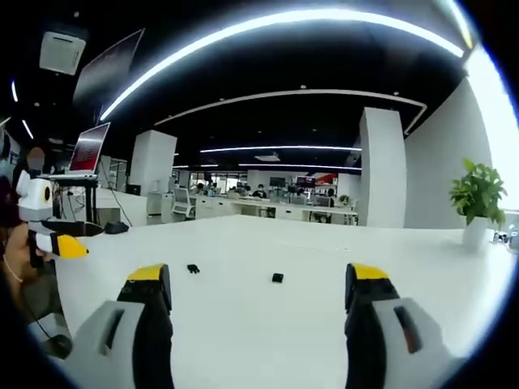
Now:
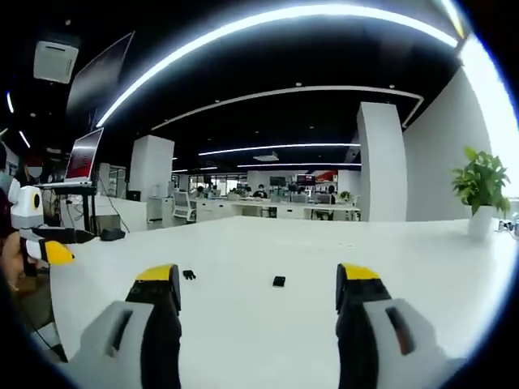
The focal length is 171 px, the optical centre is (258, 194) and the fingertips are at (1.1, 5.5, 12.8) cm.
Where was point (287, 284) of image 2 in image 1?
[285, 281]
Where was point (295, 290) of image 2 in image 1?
[295, 288]
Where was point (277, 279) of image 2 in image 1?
[276, 276]
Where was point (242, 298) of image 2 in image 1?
[243, 293]
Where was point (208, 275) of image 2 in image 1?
[209, 271]
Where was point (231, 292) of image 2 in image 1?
[232, 287]
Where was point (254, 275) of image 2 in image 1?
[254, 272]
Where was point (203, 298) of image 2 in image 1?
[203, 294]
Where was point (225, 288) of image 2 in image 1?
[226, 283]
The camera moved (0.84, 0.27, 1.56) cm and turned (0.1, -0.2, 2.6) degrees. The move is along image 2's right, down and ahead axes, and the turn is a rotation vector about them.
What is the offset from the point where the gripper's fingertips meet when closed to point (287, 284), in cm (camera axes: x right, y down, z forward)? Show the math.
In image 1: (285, 281)
Lens distortion: too large to triangulate
Estimated depth: about 27.1 cm
Right of the camera: about 5.0 cm
Down from the camera: about 16.1 cm
From the fingertips = (right, down, depth) - fingertips = (5.0, 16.1, 27.1) - (1.1, 5.5, 12.8) = (3.9, 10.6, 14.3) cm
Between the fingers? no
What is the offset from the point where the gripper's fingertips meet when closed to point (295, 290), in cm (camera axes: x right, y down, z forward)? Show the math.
In image 1: (295, 288)
Lens distortion: too large to triangulate
Estimated depth: about 24.8 cm
Right of the camera: about 6.1 cm
Down from the camera: about 16.1 cm
From the fingertips = (right, down, depth) - fingertips = (6.1, 16.1, 24.8) - (1.1, 5.5, 12.8) = (5.0, 10.6, 12.0) cm
Between the fingers? no
